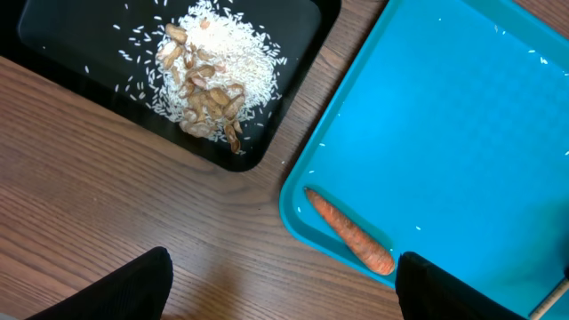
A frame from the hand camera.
(1) What lateral and vertical jog brings the TCP onto the line toward the black tray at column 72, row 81?
Solution: 20.4 centimetres to the left; 2.0 centimetres up
(2) How far across, left or right, is the carrot from the jaws?
Solution: 6.5 centimetres to the right
(3) camera image wise should i go up or down to be aiming at the rice-like food scraps
Solution: Up
(4) Tell me the sideways offset of the rice-like food scraps relative to the end effector.
Solution: 6.2 centimetres to the left
(5) What's the approach distance from the fingertips to the rice-like food scraps?
Solution: ~19.8 centimetres
(6) Along the gripper's pointing direction, how far is the fingertip plane from the carrot?
Solution: ~16.2 centimetres
